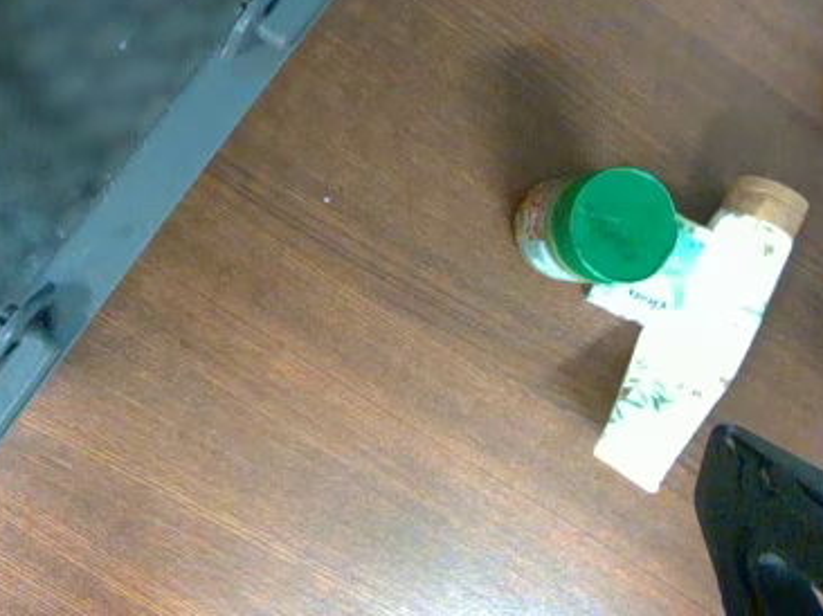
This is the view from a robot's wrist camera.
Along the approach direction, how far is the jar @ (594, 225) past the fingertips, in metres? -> 0.290m
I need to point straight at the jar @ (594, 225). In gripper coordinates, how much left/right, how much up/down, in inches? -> 5.5in to the right, 4.4in down
